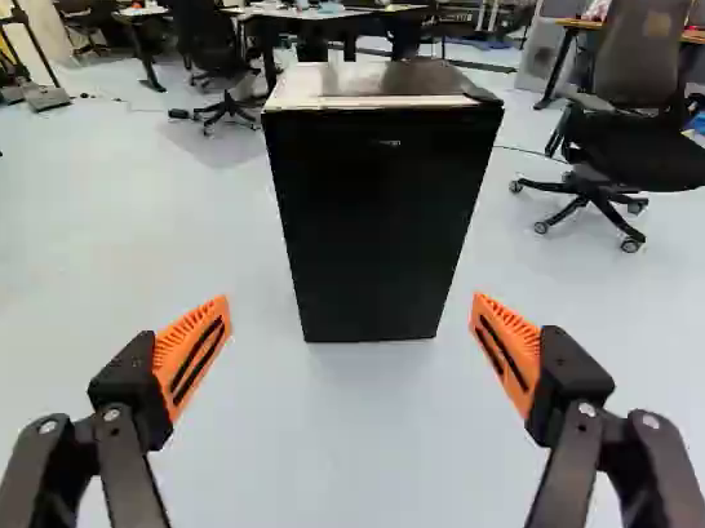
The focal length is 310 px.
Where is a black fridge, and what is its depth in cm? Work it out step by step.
Pixel: (378, 222)
Endpoints: (275, 198), (477, 198)
Size in the image = 477 - 275 = 202 px
Real size ≈ 46.4 cm
Depth = focal length × real size / size in the image = 310 × 46.4 / 202 = 71.2 cm
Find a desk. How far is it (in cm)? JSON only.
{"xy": [336, 14], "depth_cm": 195.2}
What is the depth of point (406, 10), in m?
2.159
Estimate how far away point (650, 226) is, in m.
1.574
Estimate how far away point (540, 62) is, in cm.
321.6
